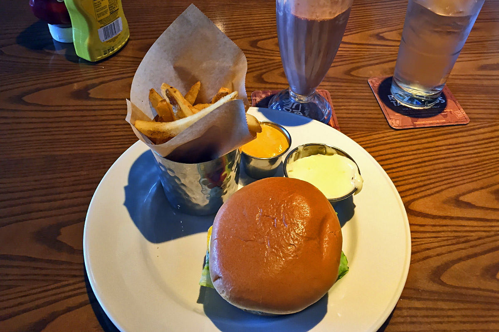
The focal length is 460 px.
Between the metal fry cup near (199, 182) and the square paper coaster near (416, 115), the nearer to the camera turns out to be the metal fry cup.
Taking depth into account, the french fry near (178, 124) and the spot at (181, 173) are 4.3cm apart.
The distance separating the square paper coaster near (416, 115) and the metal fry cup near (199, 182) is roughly 27.3cm.
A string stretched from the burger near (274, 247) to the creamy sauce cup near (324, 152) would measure 14.2cm.
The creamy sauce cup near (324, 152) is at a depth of 43.4cm.
